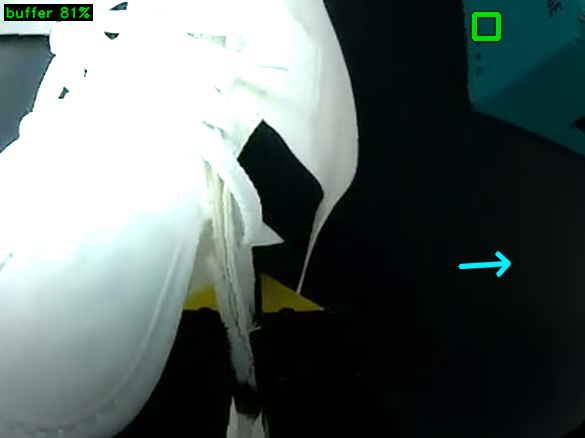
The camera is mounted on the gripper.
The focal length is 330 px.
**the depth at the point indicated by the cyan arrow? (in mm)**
~259 mm

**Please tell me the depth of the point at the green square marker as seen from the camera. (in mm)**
~218 mm

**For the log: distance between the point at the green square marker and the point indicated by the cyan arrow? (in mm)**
~209 mm

